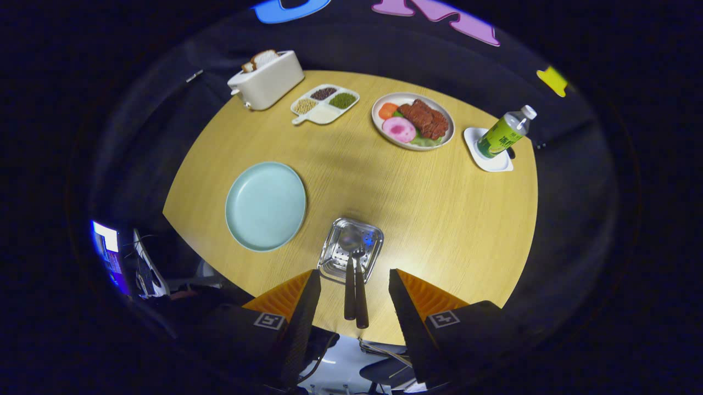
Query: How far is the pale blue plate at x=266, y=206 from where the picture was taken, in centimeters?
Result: It's roughly 35.2 centimeters from the lens.
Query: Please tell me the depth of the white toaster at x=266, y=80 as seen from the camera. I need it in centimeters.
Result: It's 32.9 centimeters away.
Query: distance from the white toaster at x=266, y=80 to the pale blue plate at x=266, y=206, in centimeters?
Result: My estimate is 39.9 centimeters.
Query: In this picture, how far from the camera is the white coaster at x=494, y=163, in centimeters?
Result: That's 34.1 centimeters.
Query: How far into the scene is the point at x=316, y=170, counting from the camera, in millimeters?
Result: I'd estimate 370 millimeters.
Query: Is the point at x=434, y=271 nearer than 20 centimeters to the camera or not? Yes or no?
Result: No
